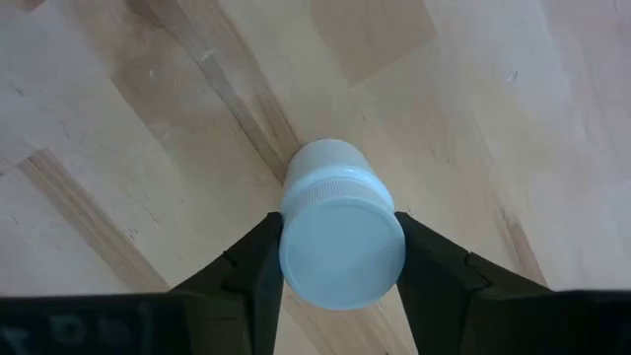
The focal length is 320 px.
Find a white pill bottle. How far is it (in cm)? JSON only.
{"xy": [342, 242], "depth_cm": 9.0}
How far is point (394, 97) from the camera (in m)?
0.15
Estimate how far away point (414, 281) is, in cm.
8.5
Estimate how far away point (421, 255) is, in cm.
8.0
